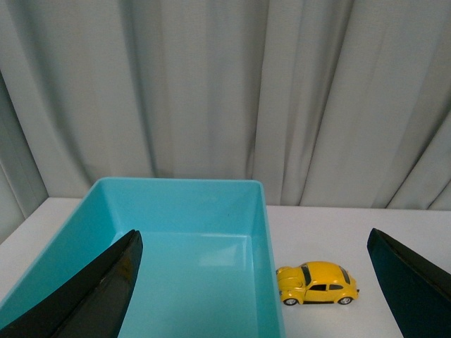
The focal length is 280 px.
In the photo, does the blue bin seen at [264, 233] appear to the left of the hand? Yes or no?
No.
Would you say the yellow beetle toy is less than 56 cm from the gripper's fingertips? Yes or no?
Yes.
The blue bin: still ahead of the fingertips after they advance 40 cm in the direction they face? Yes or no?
No.
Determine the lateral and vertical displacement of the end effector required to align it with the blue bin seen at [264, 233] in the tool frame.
Right 3.7 cm; down 15.2 cm.
